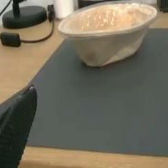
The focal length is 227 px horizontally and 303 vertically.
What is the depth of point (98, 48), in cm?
39.3
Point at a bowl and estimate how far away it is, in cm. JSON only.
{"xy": [107, 32], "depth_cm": 37.0}
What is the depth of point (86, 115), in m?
0.302
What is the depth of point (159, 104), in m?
0.313
